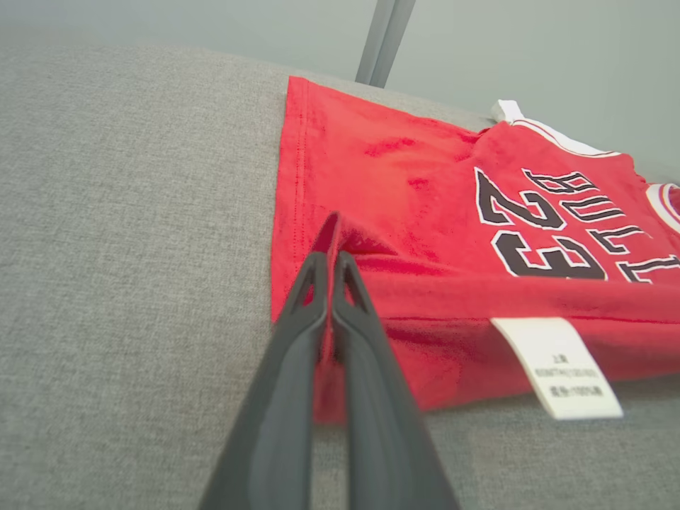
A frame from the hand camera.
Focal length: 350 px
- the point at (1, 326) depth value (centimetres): 12.1
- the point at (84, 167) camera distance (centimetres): 18.0
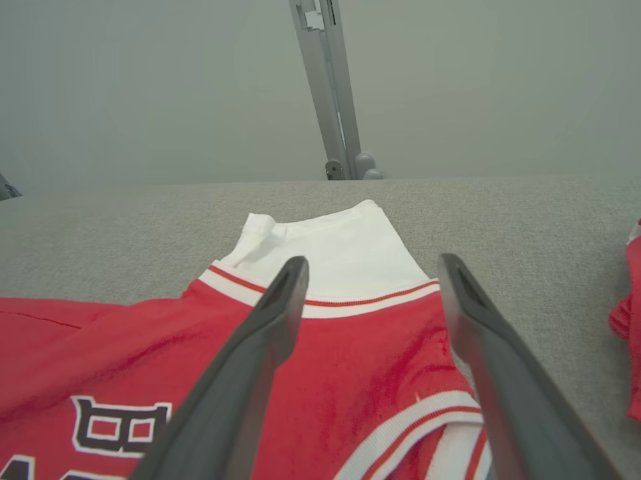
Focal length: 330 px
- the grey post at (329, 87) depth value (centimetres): 59.5
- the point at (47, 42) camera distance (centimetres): 68.3
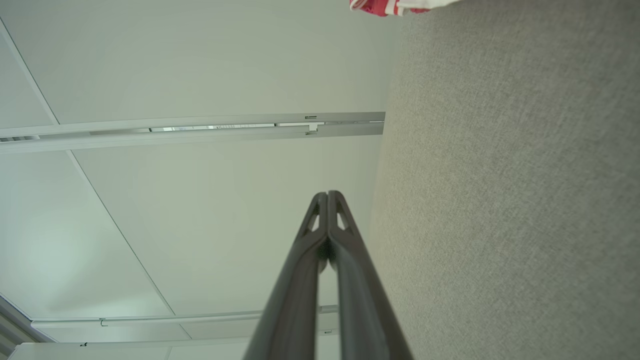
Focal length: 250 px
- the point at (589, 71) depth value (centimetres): 10.7
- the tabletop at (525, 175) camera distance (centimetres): 14.3
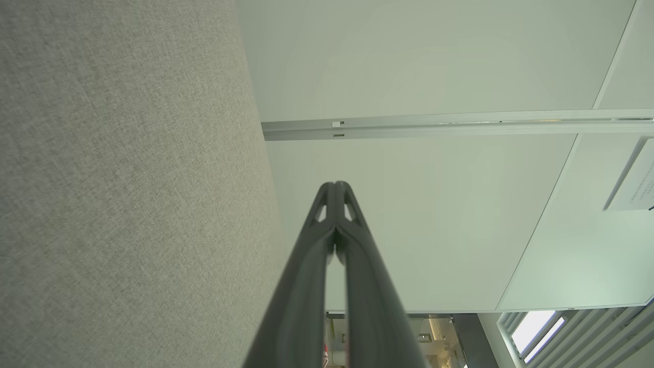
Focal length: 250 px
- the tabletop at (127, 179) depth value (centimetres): 16.1
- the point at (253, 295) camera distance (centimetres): 35.0
